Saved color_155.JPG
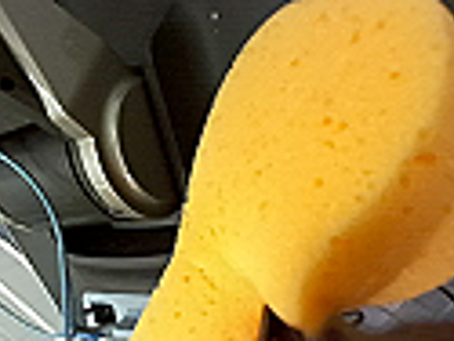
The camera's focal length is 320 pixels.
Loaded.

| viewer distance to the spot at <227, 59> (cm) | 25.7 |
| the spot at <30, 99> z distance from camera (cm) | 21.1 |
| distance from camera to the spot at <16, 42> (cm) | 19.4 |
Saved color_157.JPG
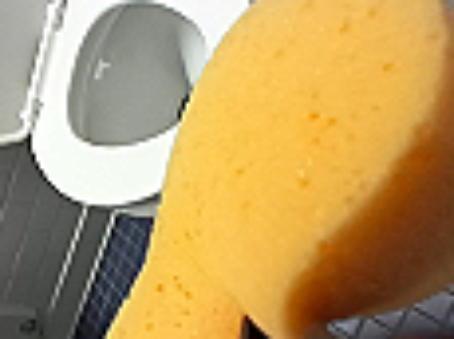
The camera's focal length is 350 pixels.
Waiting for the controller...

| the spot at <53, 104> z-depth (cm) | 57.5 |
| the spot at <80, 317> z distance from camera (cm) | 114.2 |
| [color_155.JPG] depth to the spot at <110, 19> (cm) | 32.8 |
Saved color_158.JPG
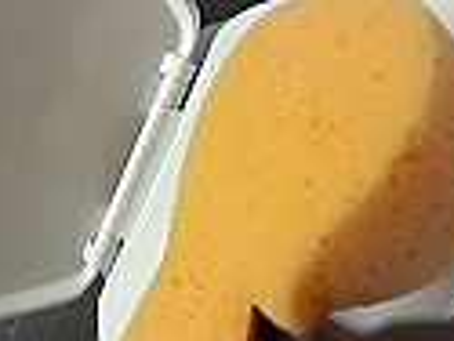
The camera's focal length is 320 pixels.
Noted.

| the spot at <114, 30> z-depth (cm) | 24.4 |
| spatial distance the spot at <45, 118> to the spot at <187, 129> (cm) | 11.1 |
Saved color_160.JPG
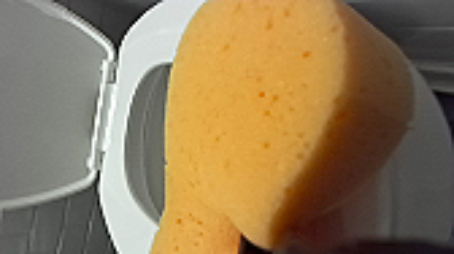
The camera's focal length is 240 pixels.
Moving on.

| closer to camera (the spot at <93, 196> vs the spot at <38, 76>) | spot at <38, 76> |
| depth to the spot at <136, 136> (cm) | 42.0 |
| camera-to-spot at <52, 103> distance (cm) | 41.0 |
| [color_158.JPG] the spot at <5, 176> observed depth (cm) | 24.6 |
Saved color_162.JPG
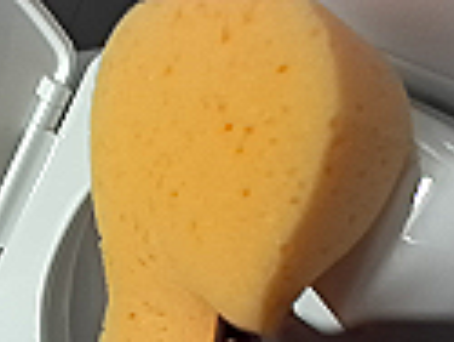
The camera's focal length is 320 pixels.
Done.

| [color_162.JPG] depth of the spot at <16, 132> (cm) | 27.0 |
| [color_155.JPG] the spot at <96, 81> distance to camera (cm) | 22.7 |
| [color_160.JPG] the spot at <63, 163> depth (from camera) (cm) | 43.2 |
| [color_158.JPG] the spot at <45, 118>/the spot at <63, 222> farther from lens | spot at <63, 222> |
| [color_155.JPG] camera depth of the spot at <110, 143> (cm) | 22.6 |
